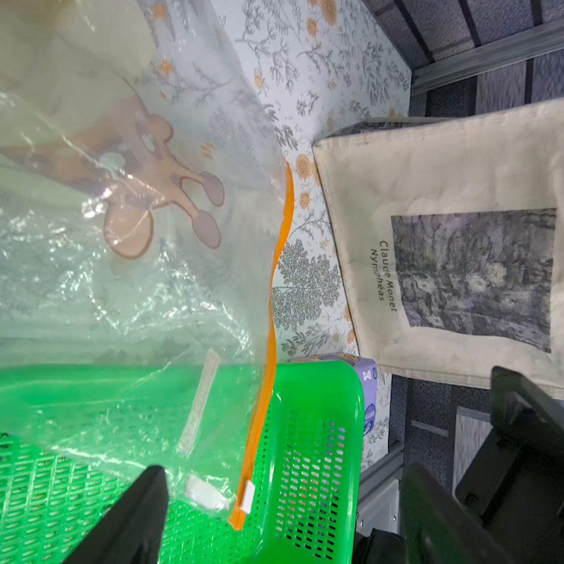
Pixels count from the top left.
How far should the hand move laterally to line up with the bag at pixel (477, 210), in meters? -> It comes to 0.214 meters to the right.
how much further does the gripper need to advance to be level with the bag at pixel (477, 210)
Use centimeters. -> Close to 30.5 centimeters.
